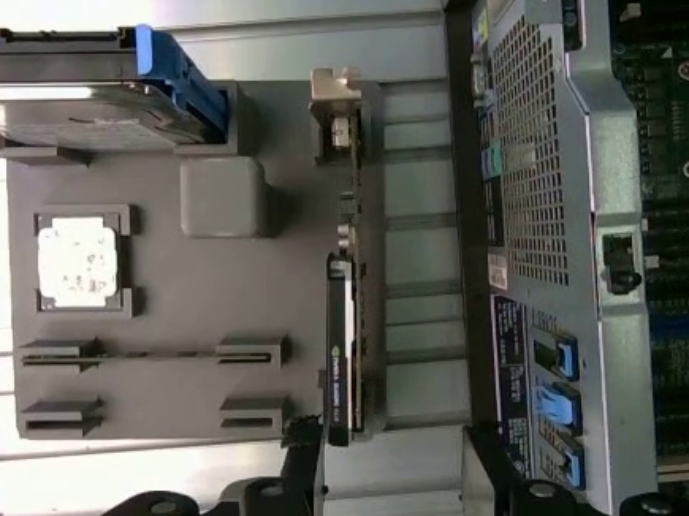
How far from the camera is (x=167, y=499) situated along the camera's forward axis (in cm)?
10.1

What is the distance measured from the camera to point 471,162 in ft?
1.144

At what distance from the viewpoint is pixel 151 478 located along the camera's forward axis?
1.236ft

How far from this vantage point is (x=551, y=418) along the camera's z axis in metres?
0.239

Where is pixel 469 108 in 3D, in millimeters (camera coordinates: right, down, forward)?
(70, -84, 347)

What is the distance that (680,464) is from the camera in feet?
1.123

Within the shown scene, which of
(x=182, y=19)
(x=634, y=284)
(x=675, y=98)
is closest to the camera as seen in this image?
(x=634, y=284)

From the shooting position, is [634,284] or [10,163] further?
[10,163]

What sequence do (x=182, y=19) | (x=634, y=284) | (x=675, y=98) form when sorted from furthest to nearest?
(x=182, y=19), (x=675, y=98), (x=634, y=284)

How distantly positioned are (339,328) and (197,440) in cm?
14.4

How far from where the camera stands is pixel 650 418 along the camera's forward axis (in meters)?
0.202

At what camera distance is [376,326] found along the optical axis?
36.8 cm

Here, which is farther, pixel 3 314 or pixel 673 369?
pixel 3 314

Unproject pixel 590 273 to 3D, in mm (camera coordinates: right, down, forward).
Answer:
(82, 5, 206)

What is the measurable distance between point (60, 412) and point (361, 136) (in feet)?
0.730

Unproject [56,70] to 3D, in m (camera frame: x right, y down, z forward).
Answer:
(-0.098, -0.064, 0.213)

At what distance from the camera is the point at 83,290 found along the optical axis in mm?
350

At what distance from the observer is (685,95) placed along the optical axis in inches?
13.50

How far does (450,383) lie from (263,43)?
22.9 centimetres

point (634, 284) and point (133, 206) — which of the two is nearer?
point (634, 284)

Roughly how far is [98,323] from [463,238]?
0.215m

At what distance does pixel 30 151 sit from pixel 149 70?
157 mm

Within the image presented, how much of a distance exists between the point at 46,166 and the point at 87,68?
0.171 m
